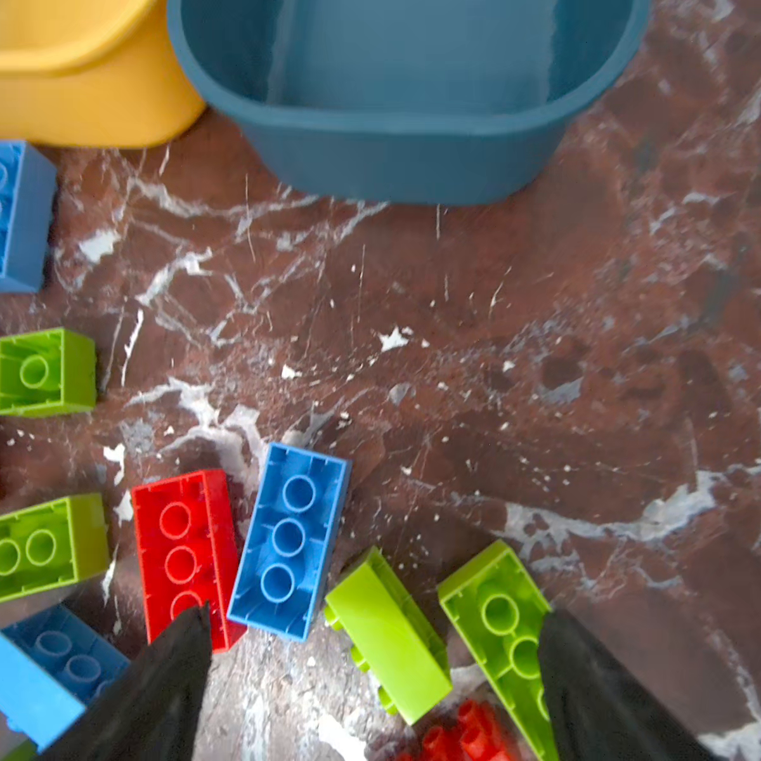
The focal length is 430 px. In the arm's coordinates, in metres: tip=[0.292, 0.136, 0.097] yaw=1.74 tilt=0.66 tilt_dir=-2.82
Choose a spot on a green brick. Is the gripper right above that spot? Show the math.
Green brick: at (388, 658)
Going straight down, the gripper lands at: (386, 559)
Gap right in the image ~ 0.001 m
Gap up in the image ~ -0.029 m
Image right, in the arm's axes = (cos(yaw), sin(yaw)) = (cos(1.74), sin(1.74)) = (-0.168, 0.986)
Image up, in the arm's axes = (-sin(yaw), cos(yaw)) = (-0.986, -0.168)
Move = gap right * image right + gap up * image up = 0.001 * (-0.168, 0.986) + (-0.029) * (-0.986, -0.168) = (0.028, 0.006) m
Target = tip + move = (0.292, 0.136) + (0.028, 0.006) = (0.320, 0.142) m
Length of the move = sqrt(0.028**2 + 0.006**2) = 0.029 m
Lined up (within 0.02 m)? 0.029 >= 0.02, so no
